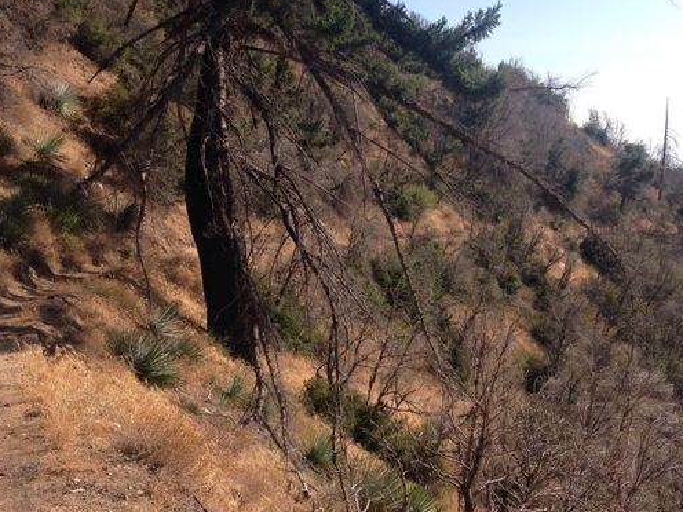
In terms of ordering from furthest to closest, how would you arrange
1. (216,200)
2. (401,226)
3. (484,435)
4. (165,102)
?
(401,226) > (216,200) > (165,102) > (484,435)

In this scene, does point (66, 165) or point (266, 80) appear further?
point (66, 165)

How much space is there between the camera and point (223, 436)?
27.6ft

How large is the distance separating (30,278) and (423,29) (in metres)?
6.78

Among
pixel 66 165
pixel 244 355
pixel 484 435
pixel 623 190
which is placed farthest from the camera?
pixel 623 190

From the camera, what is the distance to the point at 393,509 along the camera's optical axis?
7438mm

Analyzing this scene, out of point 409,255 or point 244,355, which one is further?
point 409,255

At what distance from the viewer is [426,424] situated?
10.2 metres

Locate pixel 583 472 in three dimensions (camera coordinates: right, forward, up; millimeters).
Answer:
(2267, 7136, -2035)

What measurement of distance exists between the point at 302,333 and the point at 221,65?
8.18m

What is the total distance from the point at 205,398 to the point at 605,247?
226 inches

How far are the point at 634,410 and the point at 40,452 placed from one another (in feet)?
23.3

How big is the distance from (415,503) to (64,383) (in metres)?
3.60

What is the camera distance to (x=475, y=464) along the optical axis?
595 centimetres

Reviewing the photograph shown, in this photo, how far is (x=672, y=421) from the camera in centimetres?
1182

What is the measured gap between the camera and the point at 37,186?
13623 millimetres

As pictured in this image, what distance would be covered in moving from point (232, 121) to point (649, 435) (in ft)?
19.7

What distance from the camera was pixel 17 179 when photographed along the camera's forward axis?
13555mm

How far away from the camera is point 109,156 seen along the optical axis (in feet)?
25.9

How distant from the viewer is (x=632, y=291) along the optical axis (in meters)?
5.38

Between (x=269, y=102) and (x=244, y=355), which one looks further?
(x=244, y=355)

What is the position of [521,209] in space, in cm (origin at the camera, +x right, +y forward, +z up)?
(205, 873, 52)

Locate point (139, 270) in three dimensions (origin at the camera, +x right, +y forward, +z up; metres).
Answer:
(-3.56, 13.91, -0.26)
